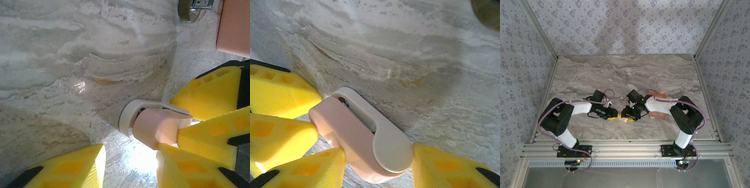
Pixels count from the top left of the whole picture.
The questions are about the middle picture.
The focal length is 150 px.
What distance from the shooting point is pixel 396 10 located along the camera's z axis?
63mm

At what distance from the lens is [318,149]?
0.199 metres

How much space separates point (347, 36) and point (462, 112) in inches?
2.72

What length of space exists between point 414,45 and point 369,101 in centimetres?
4.7

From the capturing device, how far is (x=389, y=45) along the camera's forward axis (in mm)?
72

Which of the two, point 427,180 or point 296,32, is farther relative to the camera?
point 296,32

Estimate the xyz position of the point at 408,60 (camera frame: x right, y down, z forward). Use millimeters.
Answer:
(15, -16, 71)

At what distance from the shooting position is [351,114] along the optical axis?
0.309ft

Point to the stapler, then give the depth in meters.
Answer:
[363, 145], 0.085 meters

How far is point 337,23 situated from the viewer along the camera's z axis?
82 mm

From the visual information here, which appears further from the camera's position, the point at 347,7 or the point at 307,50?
the point at 307,50

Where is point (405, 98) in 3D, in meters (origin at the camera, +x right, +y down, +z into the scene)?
(0.016, 0.002, 0.083)

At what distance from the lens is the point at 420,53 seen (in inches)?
2.61

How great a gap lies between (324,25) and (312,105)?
67 millimetres

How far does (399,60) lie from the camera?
7.3 cm

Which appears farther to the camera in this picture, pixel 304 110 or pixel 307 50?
pixel 304 110

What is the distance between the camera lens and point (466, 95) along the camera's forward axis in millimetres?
65
